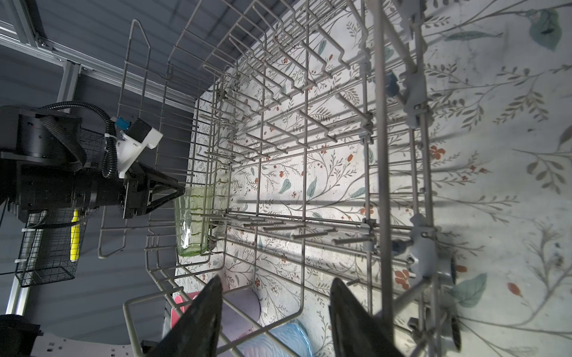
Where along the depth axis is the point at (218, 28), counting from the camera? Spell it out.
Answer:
twenty inches
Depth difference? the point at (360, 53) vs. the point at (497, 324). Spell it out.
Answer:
four inches
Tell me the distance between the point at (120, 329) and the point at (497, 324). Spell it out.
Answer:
thirty-seven inches
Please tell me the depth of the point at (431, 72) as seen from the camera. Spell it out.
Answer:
nine inches
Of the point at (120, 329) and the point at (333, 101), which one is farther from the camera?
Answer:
the point at (120, 329)
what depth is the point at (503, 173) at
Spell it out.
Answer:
seven inches
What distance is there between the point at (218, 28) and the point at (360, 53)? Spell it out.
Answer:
sixteen inches
